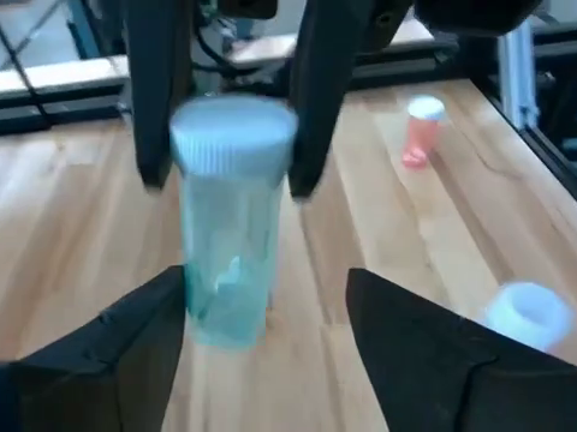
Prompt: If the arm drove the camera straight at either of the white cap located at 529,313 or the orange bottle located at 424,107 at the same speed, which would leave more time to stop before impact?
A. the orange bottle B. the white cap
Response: A.

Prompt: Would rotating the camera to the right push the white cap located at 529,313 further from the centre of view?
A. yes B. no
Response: B.

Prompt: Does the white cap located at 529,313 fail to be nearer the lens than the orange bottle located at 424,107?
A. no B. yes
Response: A.

